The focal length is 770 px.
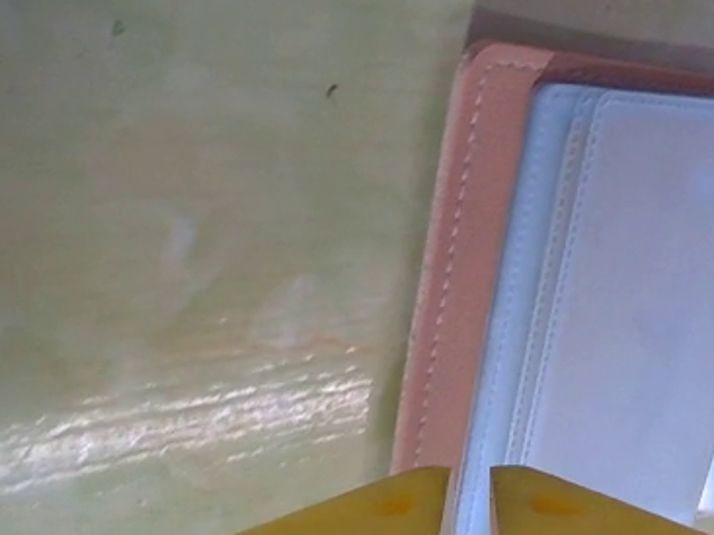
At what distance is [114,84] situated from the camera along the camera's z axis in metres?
0.095

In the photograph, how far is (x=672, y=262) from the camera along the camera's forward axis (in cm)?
13.2

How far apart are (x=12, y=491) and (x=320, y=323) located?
0.046 meters

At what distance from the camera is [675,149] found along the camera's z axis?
124mm

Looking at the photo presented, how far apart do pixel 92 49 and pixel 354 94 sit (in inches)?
1.35

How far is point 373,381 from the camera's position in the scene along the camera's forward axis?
0.129m

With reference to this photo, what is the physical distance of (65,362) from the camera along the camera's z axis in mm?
105

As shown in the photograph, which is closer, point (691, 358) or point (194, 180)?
point (194, 180)

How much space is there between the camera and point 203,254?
108 millimetres

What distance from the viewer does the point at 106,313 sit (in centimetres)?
10.5

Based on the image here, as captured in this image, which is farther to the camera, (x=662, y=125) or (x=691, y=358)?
(x=691, y=358)

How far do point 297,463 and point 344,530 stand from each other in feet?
0.173

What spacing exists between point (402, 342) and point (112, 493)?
48mm

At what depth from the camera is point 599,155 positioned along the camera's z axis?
11.9 cm

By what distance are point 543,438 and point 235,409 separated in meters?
0.055

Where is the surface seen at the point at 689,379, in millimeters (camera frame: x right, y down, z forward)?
(66, 22, 146)

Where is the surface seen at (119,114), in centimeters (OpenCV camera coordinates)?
(-2.8, -1.9, 9.6)

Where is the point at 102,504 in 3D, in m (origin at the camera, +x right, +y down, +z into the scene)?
(-0.035, 0.033, 0.115)

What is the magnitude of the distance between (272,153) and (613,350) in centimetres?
7.1

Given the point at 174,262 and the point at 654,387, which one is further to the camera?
the point at 654,387

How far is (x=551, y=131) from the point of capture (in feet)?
0.378
